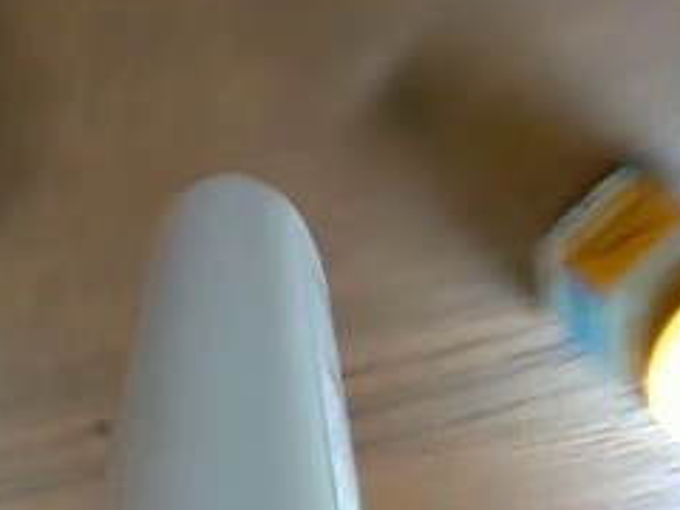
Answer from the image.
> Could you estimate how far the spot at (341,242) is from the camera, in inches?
Roughly 8 in
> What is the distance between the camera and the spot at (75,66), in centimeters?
Roughly 18 cm
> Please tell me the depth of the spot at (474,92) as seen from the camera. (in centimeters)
Roughly 20 cm
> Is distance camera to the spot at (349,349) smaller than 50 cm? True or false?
True
